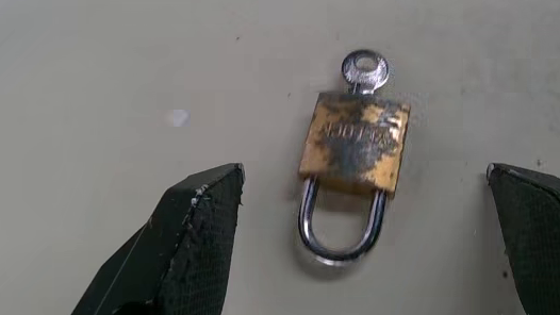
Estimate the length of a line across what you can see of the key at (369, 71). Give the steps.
Physical size ≈ 1.3 cm
Edges: (342, 71), (389, 71)
Size in the image = 389 - 342 = 47 px
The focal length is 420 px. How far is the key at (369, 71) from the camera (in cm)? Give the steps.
Distance from the camera = focal length * physical size / size in the image = 420 * 1.3 / 47 = 11.6 cm
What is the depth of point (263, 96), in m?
0.119
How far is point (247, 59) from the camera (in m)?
0.126
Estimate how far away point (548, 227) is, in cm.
7.6
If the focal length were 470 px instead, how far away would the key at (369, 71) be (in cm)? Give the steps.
Distance from the camera = focal length * physical size / size in the image = 470 * 1.3 / 47 = 13.0 cm
